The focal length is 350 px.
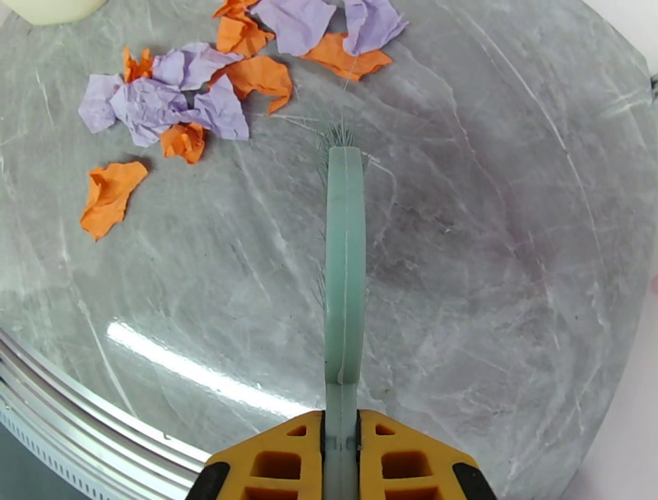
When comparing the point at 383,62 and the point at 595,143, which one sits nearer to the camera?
the point at 383,62

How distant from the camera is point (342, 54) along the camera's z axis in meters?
0.262

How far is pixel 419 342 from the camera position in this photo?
0.894 ft

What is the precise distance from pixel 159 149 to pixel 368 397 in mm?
274

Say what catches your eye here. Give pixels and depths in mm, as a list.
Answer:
- green brush [344,264]: 79 mm

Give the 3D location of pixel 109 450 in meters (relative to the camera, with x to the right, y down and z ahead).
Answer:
(-0.241, 0.210, 0.251)

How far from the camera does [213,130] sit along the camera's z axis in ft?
0.834

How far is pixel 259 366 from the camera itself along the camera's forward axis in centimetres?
26.3

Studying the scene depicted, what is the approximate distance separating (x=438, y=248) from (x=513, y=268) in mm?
77

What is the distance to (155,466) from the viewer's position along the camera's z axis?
25.6 centimetres

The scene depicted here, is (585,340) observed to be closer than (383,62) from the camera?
No

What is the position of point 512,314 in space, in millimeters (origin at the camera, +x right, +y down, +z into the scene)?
(157, 57, 279)

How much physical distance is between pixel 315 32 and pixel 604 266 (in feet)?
1.233

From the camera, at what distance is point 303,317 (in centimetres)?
26.6

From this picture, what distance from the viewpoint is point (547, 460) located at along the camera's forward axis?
11.17 inches

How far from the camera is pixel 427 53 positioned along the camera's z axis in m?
0.277

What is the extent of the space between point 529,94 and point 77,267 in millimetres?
473
